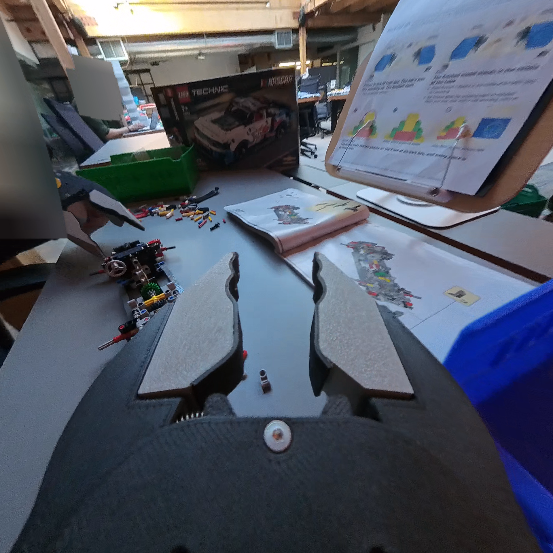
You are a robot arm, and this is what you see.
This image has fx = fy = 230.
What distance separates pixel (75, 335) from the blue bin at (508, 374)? 17.0 inches
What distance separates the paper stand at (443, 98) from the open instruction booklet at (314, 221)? 9.8 inches
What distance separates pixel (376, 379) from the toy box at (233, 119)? 35.3 inches
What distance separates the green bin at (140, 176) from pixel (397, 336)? 29.1 inches
